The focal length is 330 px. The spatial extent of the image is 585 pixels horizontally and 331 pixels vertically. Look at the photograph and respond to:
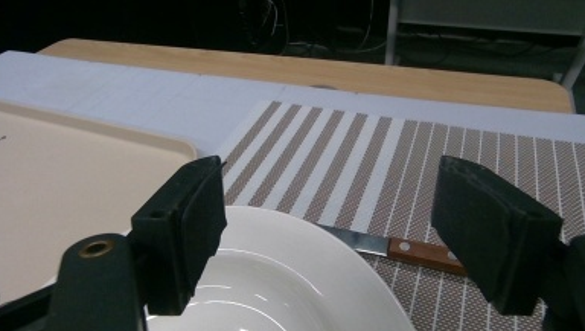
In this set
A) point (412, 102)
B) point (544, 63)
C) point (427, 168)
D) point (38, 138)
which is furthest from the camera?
point (544, 63)

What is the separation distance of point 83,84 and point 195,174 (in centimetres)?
44.3

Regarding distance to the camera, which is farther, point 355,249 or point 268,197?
point 268,197

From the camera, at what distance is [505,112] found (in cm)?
28.7

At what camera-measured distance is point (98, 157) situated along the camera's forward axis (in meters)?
0.315

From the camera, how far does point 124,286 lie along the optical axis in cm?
5.6

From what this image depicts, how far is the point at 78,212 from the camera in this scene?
10.47 inches

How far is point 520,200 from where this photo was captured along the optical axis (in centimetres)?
6.9

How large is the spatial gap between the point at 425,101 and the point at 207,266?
0.807 feet

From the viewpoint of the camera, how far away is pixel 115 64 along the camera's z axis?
470 mm

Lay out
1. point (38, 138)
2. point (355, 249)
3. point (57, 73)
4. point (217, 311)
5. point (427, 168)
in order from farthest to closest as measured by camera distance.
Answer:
point (57, 73) > point (38, 138) > point (427, 168) > point (355, 249) > point (217, 311)

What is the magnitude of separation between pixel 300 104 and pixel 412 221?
0.170 m

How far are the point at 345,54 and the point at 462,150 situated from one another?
60.86 inches

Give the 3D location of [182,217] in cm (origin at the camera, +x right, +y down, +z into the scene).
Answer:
(-2.4, 1.1, 7.2)

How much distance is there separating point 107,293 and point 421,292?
0.579 feet

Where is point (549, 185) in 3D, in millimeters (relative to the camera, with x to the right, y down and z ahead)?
(180, 14, 225)

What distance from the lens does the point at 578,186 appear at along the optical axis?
0.220 m

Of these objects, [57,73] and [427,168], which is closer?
[427,168]

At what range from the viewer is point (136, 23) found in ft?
4.118

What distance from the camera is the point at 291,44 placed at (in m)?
1.833

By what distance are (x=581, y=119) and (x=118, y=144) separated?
41.3 cm

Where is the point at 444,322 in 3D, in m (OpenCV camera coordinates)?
(0.082, 0.085, 0.174)

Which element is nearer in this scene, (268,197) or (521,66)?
(268,197)
